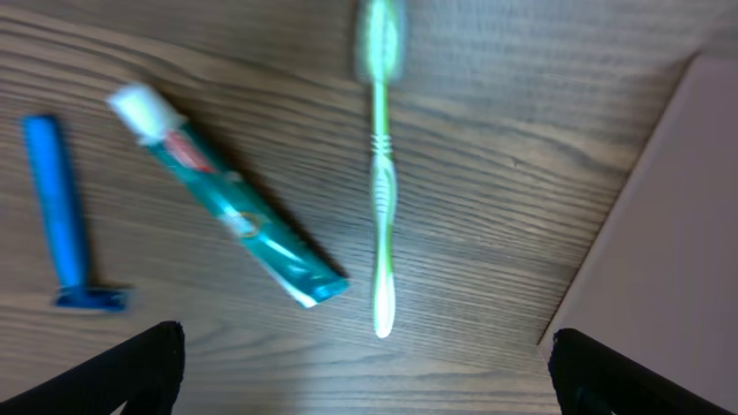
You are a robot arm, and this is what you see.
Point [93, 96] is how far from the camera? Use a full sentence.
The camera is separated from point [93, 96] by 17.8 centimeters.
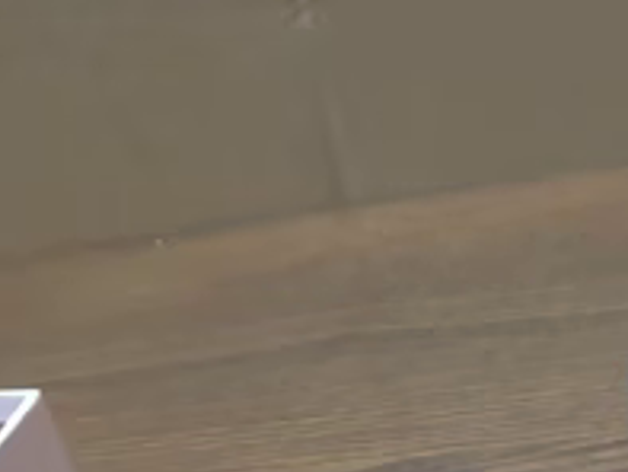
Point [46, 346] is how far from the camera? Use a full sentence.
The camera is separated from point [46, 346] by 57.2 centimeters.
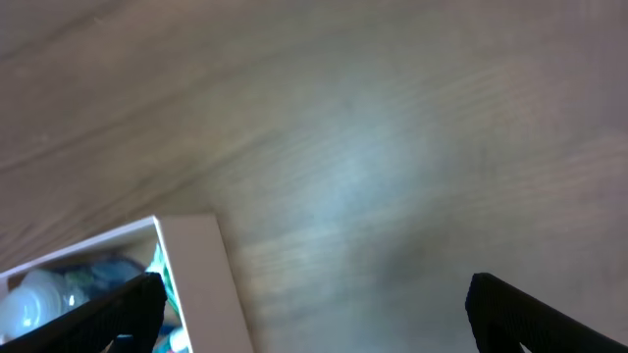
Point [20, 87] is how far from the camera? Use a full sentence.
The camera is separated from point [20, 87] by 45.4 centimeters.
